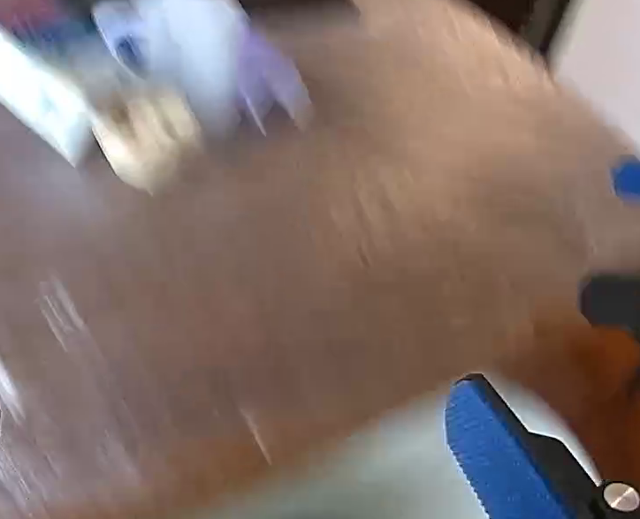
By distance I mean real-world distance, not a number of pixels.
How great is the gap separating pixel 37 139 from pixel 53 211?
63 mm

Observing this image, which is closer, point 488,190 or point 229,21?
point 229,21

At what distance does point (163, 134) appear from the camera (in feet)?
0.85

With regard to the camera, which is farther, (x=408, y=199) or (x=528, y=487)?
(x=408, y=199)

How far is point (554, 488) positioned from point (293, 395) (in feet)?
0.48

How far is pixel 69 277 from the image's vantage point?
0.727 feet

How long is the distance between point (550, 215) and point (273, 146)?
0.17 meters

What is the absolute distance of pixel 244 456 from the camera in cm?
19.2

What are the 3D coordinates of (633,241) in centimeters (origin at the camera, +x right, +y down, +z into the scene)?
(21.1, -0.9, 31.9)

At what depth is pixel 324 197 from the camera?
0.29 metres

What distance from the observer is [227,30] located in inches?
10.14

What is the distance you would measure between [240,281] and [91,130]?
0.11 m

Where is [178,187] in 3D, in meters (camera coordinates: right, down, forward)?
(-0.072, -0.037, 0.270)

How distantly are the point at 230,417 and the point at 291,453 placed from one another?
27mm

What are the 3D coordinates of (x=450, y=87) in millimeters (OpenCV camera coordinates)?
(103, -128, 392)

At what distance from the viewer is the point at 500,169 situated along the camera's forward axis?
1.099ft

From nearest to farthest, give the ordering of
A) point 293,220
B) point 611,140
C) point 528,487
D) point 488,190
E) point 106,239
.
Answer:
1. point 528,487
2. point 106,239
3. point 293,220
4. point 488,190
5. point 611,140

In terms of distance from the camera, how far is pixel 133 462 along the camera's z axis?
0.18m

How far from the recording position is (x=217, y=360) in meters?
0.21

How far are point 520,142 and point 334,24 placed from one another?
183 millimetres

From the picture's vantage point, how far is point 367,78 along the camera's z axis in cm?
37.4

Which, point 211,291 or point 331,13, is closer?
point 211,291

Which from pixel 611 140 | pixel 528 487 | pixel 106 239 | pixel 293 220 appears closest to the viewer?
pixel 528 487
